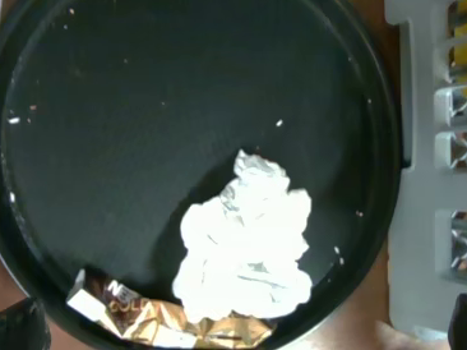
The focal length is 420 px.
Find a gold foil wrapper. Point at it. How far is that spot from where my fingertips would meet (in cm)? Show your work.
Where the fingertips would meet: at (248, 319), depth ~ 9.5 cm
Gold foil wrapper: at (144, 319), depth ~ 31.2 cm
Forward = object depth - fingertip depth = 31.2 - 9.5 = 21.7 cm
Right of the fingertips ~ -8.0 cm
Down from the fingertips ~ 7.7 cm
Distance = sqrt(forward**2 + right**2 + down**2) = sqrt(21.7**2 + (-8.0)**2 + 7.7**2) = 24.4 cm
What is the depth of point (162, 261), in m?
0.34
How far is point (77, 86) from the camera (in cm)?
31.5
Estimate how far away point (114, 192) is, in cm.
32.6
